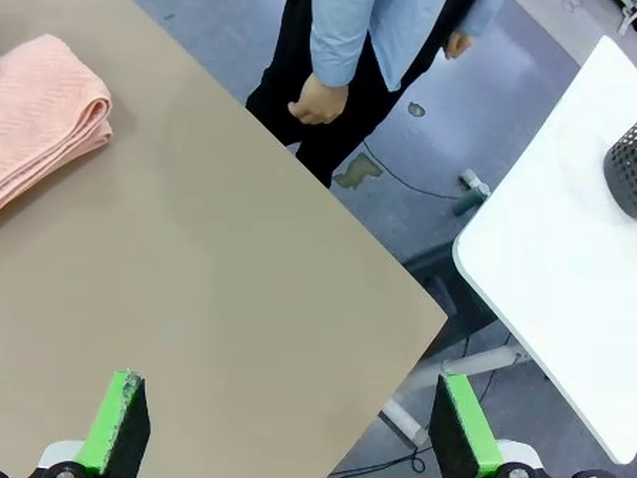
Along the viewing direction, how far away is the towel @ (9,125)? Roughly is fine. 56 centimeters.
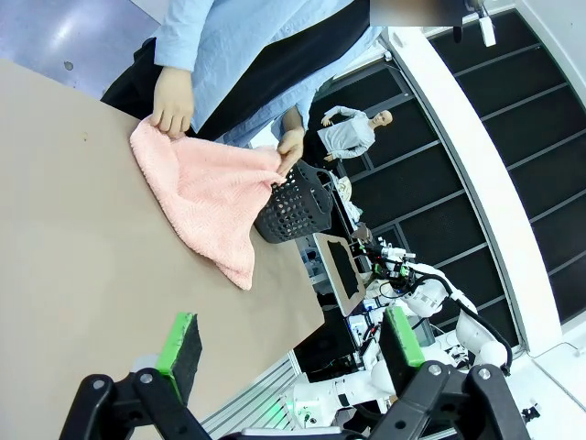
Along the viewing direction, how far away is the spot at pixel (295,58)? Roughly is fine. 75 centimeters.
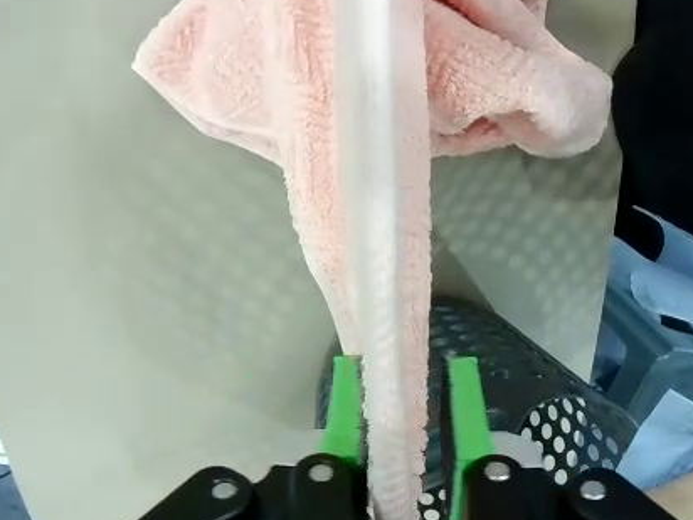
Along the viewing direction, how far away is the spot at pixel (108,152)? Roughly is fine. 44 centimeters.
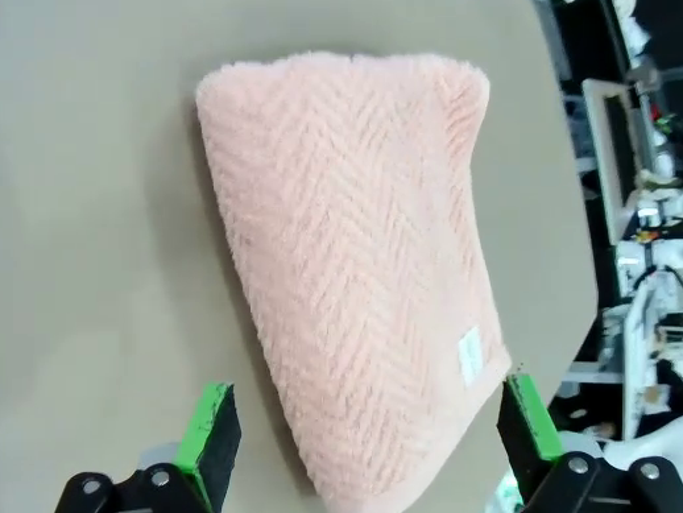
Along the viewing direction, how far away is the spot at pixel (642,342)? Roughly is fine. 182 centimeters.
